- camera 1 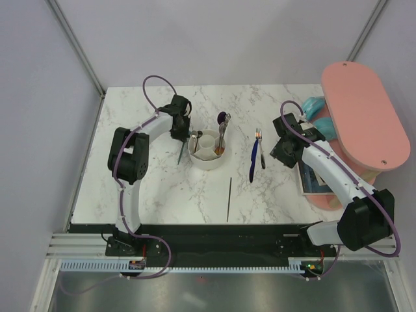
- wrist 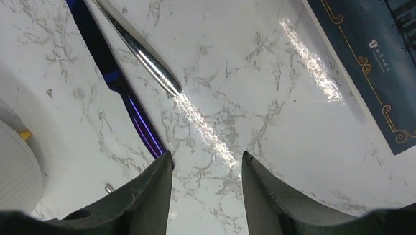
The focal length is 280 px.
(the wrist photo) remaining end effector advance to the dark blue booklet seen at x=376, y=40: 78 millimeters
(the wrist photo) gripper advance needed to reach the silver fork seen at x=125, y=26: 145 millimeters
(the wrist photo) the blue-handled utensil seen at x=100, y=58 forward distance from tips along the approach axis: 133 millimeters
